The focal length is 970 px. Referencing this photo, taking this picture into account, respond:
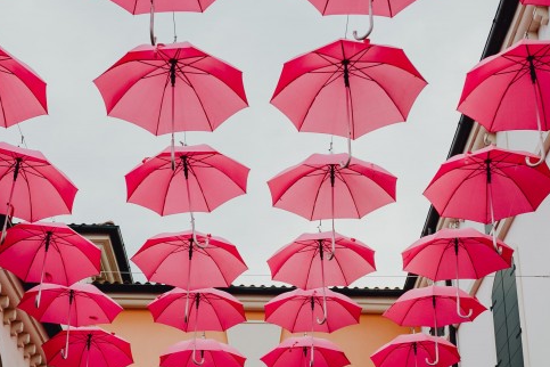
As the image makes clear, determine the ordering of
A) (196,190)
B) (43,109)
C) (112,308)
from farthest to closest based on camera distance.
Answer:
(112,308), (196,190), (43,109)

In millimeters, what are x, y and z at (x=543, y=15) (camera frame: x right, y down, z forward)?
(3519, -2198, 12807)

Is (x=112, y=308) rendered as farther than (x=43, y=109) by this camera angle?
Yes

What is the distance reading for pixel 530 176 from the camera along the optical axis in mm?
11382

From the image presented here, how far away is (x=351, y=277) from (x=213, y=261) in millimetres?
2079

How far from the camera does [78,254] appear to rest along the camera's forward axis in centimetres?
1349

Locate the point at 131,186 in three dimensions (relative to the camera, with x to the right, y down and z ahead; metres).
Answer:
(-1.87, 0.04, 12.59)

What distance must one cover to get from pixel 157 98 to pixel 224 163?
1821mm

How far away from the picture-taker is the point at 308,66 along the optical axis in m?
10.5

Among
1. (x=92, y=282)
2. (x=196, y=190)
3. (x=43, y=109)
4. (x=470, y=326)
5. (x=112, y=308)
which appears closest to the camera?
(x=43, y=109)

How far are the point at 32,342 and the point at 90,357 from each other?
230 centimetres

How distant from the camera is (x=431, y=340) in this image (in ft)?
52.9

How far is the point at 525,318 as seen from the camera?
14.1 m

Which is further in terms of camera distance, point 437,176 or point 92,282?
point 92,282

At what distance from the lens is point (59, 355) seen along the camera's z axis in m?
16.0

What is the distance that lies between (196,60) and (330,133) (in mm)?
1849

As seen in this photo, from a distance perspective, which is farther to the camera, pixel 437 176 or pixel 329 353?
pixel 329 353

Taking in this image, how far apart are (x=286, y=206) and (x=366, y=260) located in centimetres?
203

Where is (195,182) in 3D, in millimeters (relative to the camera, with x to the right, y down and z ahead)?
(-1042, -7, 12616)

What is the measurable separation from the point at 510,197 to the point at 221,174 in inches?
144

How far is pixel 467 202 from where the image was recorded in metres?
11.6

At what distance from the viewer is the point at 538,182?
37.4ft

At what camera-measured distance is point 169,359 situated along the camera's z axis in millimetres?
17061
